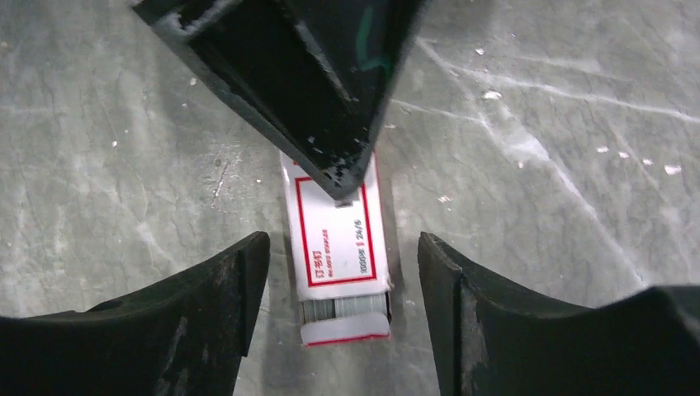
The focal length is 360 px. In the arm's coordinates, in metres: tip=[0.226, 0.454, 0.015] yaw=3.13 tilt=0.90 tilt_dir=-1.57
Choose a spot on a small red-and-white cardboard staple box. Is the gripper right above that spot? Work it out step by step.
Small red-and-white cardboard staple box: at (340, 239)
Spot straight below the gripper: (342, 241)
Offset right in the picture ≈ 0.000 m
Offset up in the picture ≈ 0.001 m
Picture right, in the arm's axes = (cos(yaw), sin(yaw)) = (cos(3.13), sin(3.13)) = (-1.000, 0.012)
Picture up, in the arm's axes = (-sin(yaw), cos(yaw)) = (-0.012, -1.000)
Move = offset right * picture right + offset up * picture up = 0.000 * (-1.000, 0.012) + 0.001 * (-0.012, -1.000) = (0.000, -0.001) m
Target = tip + move = (0.226, 0.454) + (0.000, -0.001) = (0.226, 0.453) m
Length of the move = sqrt(0.000^2 + (-0.001)^2) = 0.001 m
Lined up (within 0.02 m)? 0.001 < 0.02, so yes
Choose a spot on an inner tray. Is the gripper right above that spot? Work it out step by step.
Inner tray: at (345, 332)
Spot straight below the gripper: (342, 241)
Offset right in the picture ≈ 0.001 m
Offset up in the picture ≈ -0.036 m
Picture right, in the arm's axes = (cos(yaw), sin(yaw)) = (cos(3.13), sin(3.13)) = (-1.000, 0.012)
Picture up, in the arm's axes = (-sin(yaw), cos(yaw)) = (-0.012, -1.000)
Move = offset right * picture right + offset up * picture up = 0.001 * (-1.000, 0.012) + (-0.036) * (-0.012, -1.000) = (-0.001, 0.036) m
Target = tip + move = (0.226, 0.454) + (-0.001, 0.036) = (0.225, 0.490) m
Length of the move = sqrt((-0.001)^2 + 0.036^2) = 0.036 m
Lined up (within 0.02 m)? 0.036 >= 0.02, so no
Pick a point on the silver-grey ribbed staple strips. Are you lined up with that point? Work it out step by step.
Silver-grey ribbed staple strips: at (347, 308)
Spot straight below the gripper: (342, 241)
Offset right in the picture ≈ 0.002 m
Offset up in the picture ≈ -0.026 m
Picture right, in the arm's axes = (cos(yaw), sin(yaw)) = (cos(3.13), sin(3.13)) = (-1.000, 0.012)
Picture up, in the arm's axes = (-sin(yaw), cos(yaw)) = (-0.012, -1.000)
Move = offset right * picture right + offset up * picture up = 0.002 * (-1.000, 0.012) + (-0.026) * (-0.012, -1.000) = (-0.002, 0.026) m
Target = tip + move = (0.226, 0.454) + (-0.002, 0.026) = (0.224, 0.480) m
Length of the move = sqrt((-0.002)^2 + 0.026^2) = 0.026 m
Lined up (within 0.02 m)? 0.026 >= 0.02, so no
